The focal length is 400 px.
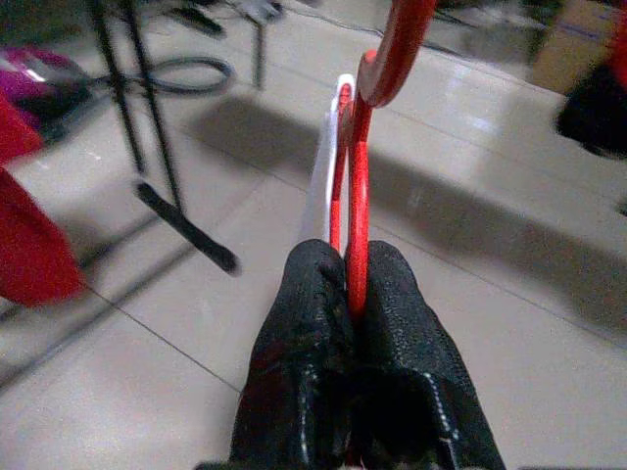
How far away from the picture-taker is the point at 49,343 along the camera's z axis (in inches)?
31.87

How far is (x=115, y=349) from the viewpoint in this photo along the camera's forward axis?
2.687 ft

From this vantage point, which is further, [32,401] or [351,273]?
[32,401]

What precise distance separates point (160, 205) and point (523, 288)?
38.58 inches

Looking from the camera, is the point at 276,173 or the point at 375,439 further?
the point at 276,173

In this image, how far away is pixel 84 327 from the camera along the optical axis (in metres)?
0.836

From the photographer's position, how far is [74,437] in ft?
2.360

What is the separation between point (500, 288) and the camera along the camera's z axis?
1.018 meters

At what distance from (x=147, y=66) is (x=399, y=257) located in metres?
0.815

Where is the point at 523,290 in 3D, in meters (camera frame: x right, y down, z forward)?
(0.548, 0.160, 1.022)

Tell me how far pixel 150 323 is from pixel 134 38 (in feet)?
1.870

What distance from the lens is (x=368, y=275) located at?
75 mm

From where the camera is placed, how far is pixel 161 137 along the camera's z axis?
2.910 ft

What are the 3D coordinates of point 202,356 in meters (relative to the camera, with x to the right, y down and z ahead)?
(-0.235, 0.271, 0.830)

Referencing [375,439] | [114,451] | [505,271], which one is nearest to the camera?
[375,439]

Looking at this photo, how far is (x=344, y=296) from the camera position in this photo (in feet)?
0.232
